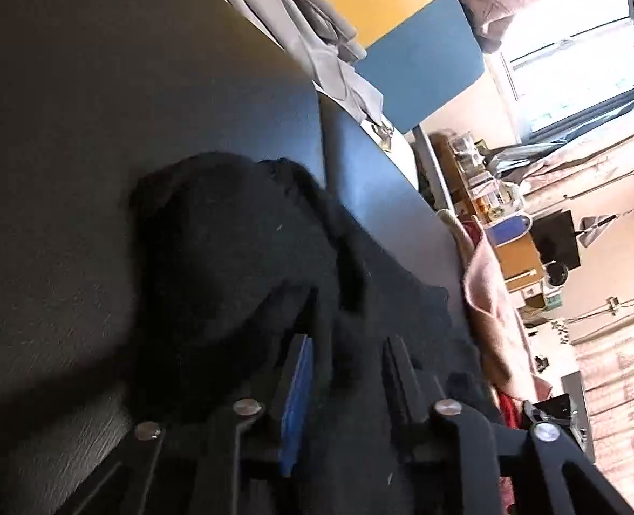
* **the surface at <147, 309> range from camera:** 5.1 in.
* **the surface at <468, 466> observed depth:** 2.1 in.
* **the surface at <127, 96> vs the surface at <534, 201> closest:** The surface at <127, 96>.
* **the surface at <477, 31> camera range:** 31.6 in.
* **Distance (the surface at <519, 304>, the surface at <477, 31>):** 85.1 in.
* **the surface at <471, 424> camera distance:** 2.5 in.
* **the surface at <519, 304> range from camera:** 89.7 in.
